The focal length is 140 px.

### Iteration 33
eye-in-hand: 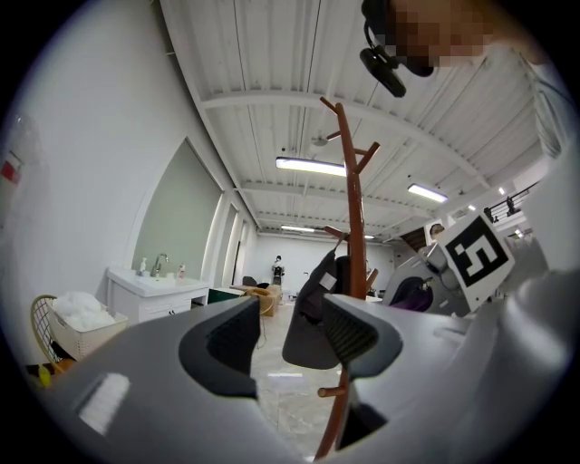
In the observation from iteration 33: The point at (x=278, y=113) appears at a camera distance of 1.39 metres.

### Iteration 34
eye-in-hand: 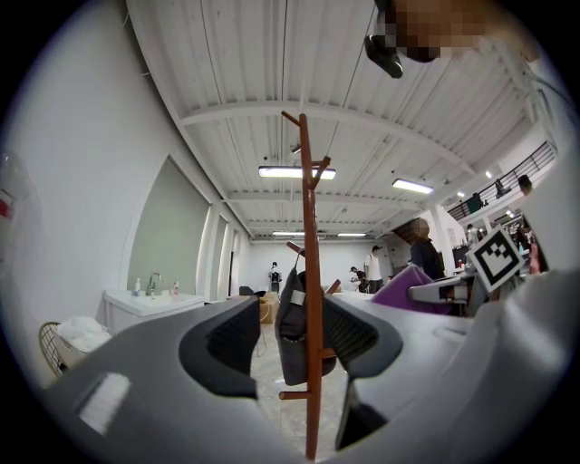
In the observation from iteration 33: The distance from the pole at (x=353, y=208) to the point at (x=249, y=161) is 2.44 metres.
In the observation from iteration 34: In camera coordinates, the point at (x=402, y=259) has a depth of 4.25 metres.
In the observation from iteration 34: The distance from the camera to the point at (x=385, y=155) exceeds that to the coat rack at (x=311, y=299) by 1.57 metres.
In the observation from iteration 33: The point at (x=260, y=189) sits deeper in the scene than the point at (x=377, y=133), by 1.35 metres.
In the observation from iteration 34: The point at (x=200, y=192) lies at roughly 2.17 metres from the camera.
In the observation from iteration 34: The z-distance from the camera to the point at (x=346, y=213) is 3.81 metres.
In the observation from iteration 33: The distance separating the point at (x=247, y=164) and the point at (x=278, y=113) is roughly 1.15 metres.
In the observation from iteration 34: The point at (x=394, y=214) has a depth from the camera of 3.52 metres.
